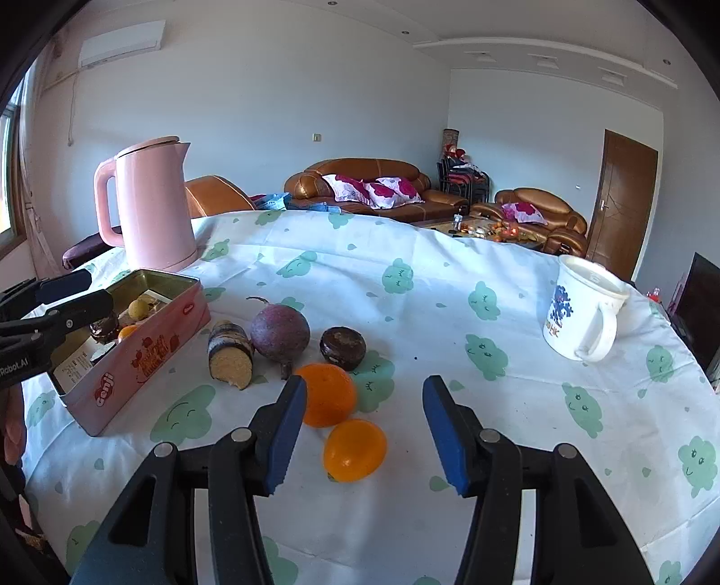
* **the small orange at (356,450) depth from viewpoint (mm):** 140
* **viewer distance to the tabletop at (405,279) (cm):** 37.5
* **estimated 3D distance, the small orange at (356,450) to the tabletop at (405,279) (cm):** 27.1
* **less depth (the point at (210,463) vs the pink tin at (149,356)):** point at (210,463)
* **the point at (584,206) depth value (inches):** 107.2
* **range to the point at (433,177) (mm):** 4011
